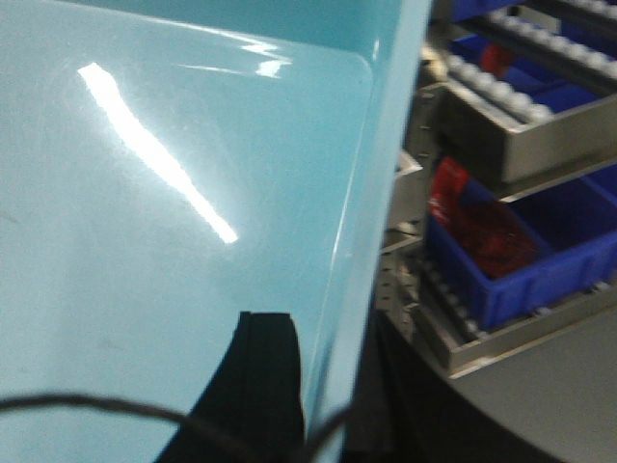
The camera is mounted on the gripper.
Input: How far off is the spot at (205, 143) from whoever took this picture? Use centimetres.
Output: 20.3 centimetres
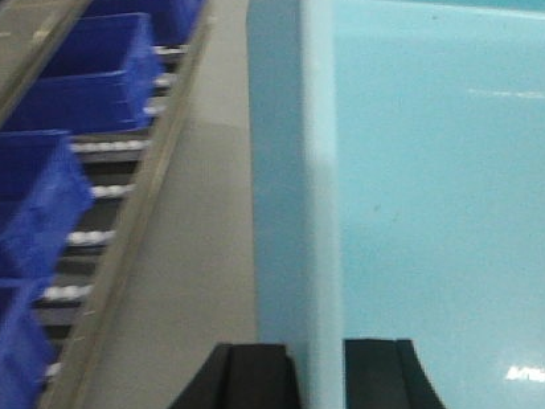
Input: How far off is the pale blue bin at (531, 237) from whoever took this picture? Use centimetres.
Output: 22.0 centimetres
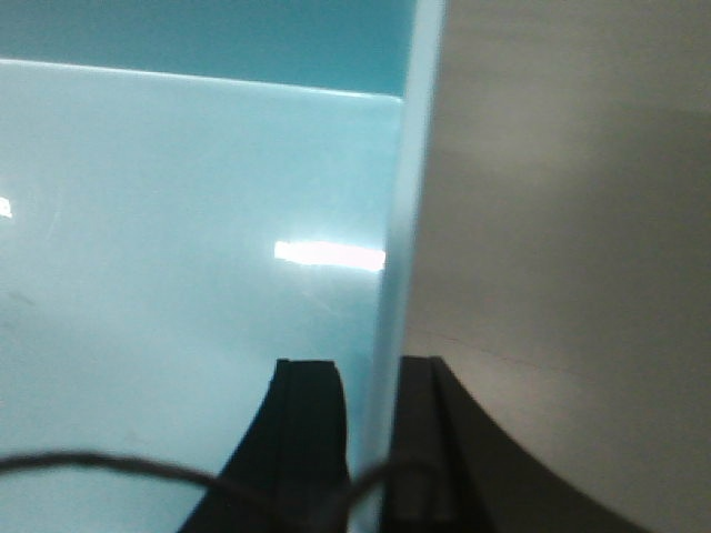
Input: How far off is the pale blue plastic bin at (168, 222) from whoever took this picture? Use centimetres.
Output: 19.6 centimetres
